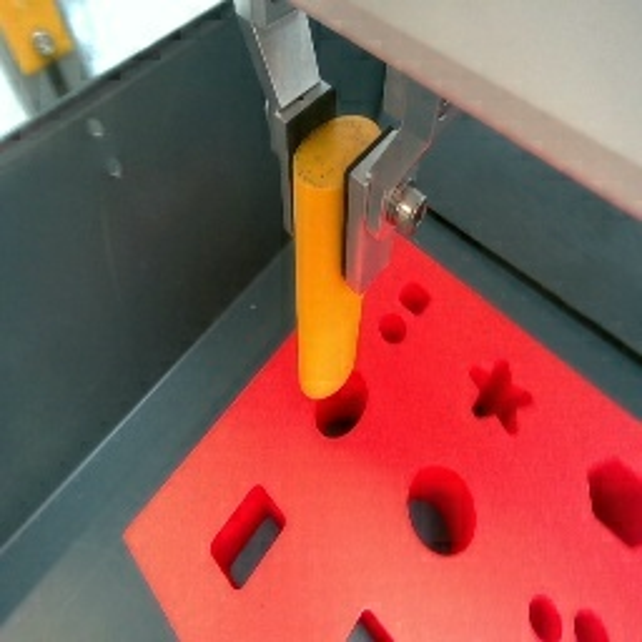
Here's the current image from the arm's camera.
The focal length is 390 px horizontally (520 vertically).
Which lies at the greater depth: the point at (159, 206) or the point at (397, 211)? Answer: point at (159, 206)
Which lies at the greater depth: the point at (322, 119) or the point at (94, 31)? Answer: point at (94, 31)
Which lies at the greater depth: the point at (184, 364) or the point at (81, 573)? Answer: point at (184, 364)
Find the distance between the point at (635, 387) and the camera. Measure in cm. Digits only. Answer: 28
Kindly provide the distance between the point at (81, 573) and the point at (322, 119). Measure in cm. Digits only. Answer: 25
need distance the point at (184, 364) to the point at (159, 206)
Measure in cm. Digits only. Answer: 9
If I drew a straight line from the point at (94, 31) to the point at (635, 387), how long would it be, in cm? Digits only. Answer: 42
